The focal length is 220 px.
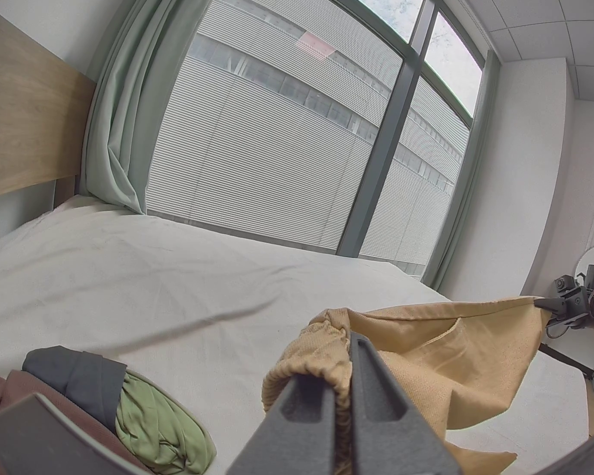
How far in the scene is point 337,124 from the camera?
1287mm

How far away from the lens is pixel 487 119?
1.536 metres

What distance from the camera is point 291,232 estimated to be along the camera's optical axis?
1377 mm

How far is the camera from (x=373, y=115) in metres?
1.378

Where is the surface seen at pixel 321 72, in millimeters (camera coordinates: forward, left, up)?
(1138, -118, 991)

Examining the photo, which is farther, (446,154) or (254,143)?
(446,154)

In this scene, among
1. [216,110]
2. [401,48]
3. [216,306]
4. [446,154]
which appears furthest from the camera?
[446,154]

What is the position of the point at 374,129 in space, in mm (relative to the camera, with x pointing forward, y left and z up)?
(1418, -534, 775)

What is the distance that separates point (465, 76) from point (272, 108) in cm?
215.9

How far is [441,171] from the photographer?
5.543ft

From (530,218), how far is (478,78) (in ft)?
5.759

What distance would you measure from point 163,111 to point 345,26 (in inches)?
49.53

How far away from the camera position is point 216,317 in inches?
19.32

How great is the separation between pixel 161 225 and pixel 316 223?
0.893m

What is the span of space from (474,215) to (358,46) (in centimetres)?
176.0

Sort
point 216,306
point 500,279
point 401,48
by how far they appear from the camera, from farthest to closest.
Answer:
1. point 500,279
2. point 401,48
3. point 216,306

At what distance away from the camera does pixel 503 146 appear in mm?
1440

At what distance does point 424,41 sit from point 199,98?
5.539ft

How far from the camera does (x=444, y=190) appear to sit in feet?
5.818

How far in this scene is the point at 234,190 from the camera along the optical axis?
115.7cm

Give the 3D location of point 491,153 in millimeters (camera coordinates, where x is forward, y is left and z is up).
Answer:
(1541, -1847, 799)

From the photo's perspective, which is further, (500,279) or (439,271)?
(439,271)

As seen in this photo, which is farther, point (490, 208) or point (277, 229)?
point (490, 208)
